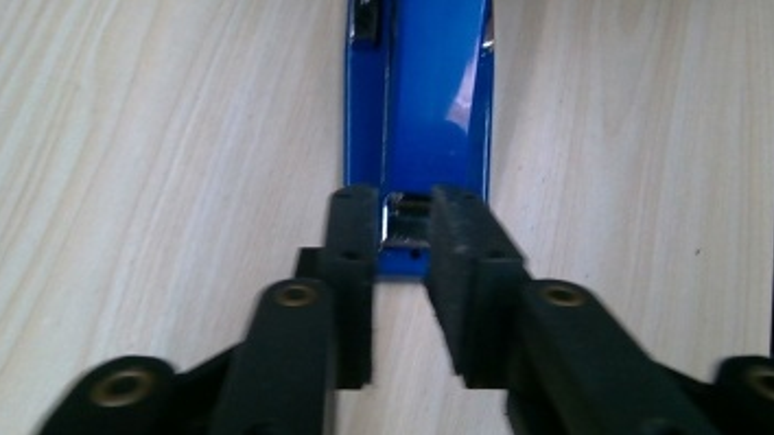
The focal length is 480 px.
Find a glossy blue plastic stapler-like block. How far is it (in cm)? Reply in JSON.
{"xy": [418, 75], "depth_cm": 14.5}
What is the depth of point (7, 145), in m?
0.177
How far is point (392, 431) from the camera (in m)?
0.154
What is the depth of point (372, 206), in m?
0.098
